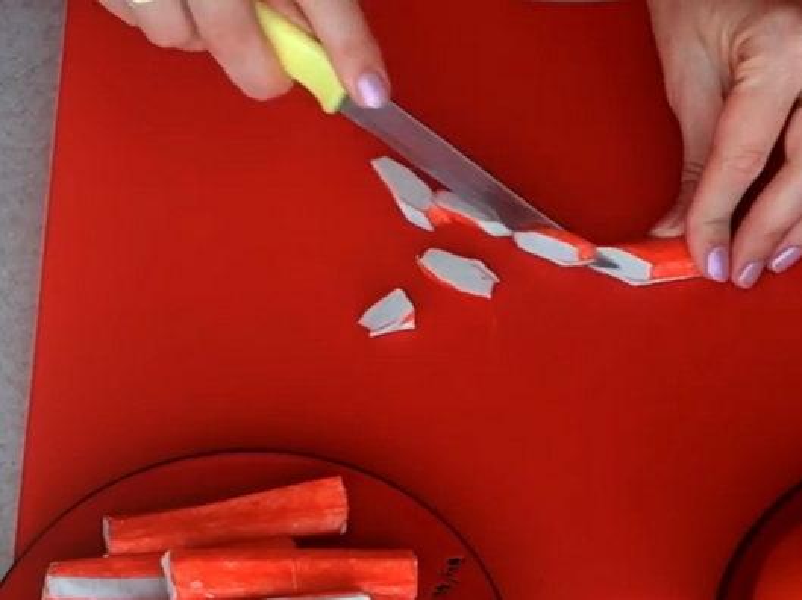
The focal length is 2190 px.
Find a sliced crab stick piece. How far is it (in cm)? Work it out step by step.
Pixel: (234, 518)
Edges: (103, 537), (346, 503)
Apparent span = √((346 - 103)² + (537 - 503)²) = 245 px
Actual span ≈ 8.2 cm
Distance = focal length × actual span / apparent span = 2190 × 8.2 / 245 = 73.3 cm
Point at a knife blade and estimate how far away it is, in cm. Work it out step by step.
Pixel: (446, 164)
Edges: (344, 99), (560, 229)
Apparent span = √((560 - 344)² + (229 - 99)²) = 252 px
Actual span ≈ 9.2 cm
Distance = focal length × actual span / apparent span = 2190 × 9.2 / 252 = 80.0 cm
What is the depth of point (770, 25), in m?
0.786
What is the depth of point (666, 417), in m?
0.785
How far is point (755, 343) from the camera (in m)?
0.802
